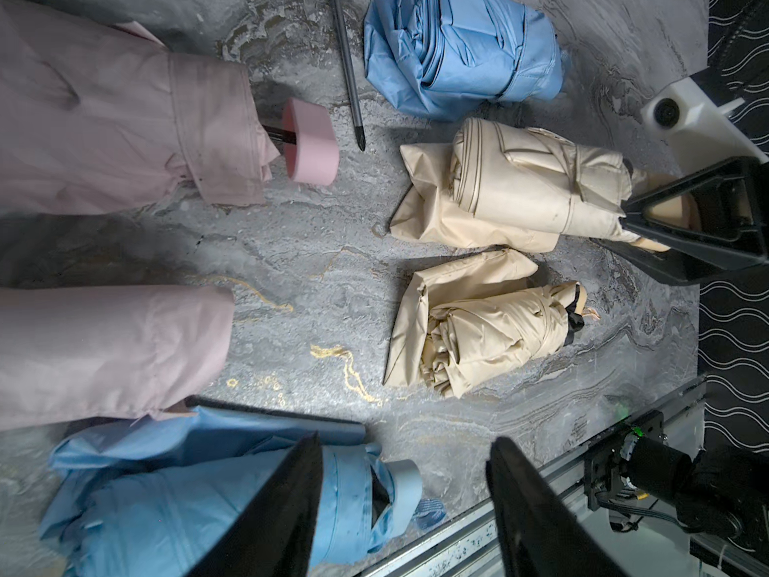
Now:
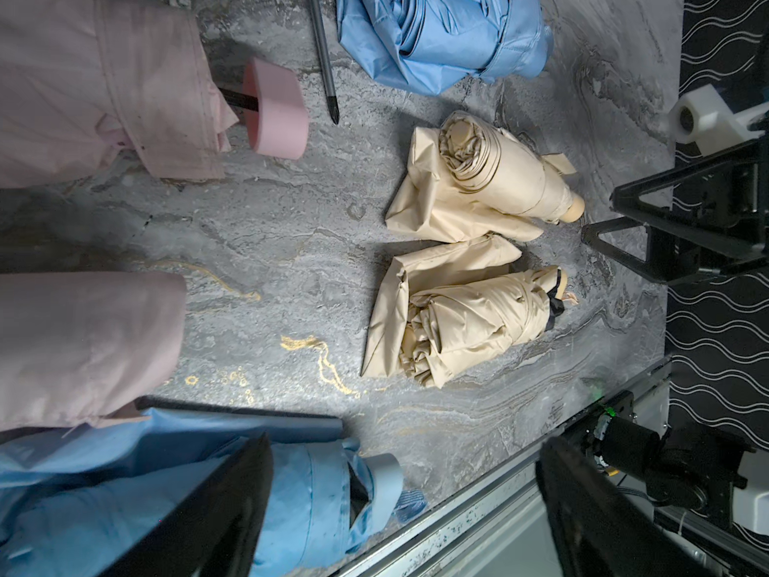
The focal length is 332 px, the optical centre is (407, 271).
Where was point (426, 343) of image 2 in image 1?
[445, 354]
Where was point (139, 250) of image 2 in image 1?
[191, 266]
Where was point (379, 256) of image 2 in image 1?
[401, 271]
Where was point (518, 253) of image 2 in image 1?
[534, 267]
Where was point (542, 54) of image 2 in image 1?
[559, 78]
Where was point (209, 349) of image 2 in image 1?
[247, 355]
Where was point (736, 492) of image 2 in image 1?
out of view
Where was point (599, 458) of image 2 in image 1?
[626, 479]
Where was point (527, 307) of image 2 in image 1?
[545, 321]
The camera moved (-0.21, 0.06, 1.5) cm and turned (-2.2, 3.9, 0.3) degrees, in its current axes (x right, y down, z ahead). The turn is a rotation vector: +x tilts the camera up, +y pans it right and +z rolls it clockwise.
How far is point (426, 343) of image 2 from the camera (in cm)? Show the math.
In image 1: (445, 354)
Lens distortion: small
Corrected for the turn = (445, 354) rotated by (2.2, -3.9, -0.3) degrees = (422, 340)
Parallax in x = 422 - 426 = -4 px, too small to triangulate
Estimated depth ≈ 23.3 cm
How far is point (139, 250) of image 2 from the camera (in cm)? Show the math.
In image 1: (191, 266)
Lens distortion: small
Corrected for the turn = (191, 266) rotated by (2.2, -3.9, -0.3) degrees = (157, 254)
Parallax in x = 157 - 139 = 18 px
Pixels from centre = 157 - 407 = -250 px
Depth = (focal length · move right - pixels from centre · move ahead) / parallax = (332 · (-0.21) - (-250) · 1.5) / 18 = (-69.72 - (-375)) / 18 = 305.28 / 18 = 17.0 cm
